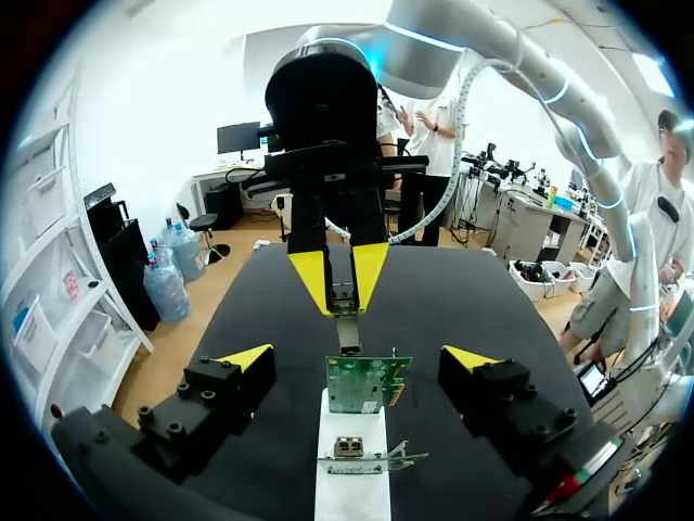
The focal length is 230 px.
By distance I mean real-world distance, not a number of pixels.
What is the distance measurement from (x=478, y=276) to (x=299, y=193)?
0.499 meters

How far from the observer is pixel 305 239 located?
0.486ft

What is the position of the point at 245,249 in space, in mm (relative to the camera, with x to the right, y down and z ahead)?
(-1097, -163, 2066)

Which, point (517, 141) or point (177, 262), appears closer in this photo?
point (177, 262)

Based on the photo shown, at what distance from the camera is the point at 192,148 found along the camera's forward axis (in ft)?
5.913

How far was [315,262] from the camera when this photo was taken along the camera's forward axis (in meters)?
0.145

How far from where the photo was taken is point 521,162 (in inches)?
86.71

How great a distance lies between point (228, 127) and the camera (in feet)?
6.823

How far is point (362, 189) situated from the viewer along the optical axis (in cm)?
15.8

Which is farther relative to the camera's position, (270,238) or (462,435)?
(270,238)

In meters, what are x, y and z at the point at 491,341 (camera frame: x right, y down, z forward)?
(0.242, 0.136, 0.341)

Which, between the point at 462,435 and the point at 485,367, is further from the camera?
the point at 462,435

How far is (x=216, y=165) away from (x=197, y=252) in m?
1.396

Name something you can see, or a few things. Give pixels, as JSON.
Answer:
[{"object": "slim metal optical module", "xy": [347, 317]}]

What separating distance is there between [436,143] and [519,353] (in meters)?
1.258

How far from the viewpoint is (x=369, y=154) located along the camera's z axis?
0.151 meters

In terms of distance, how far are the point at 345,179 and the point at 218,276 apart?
191.5 centimetres

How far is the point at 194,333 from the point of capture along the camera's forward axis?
114.9cm
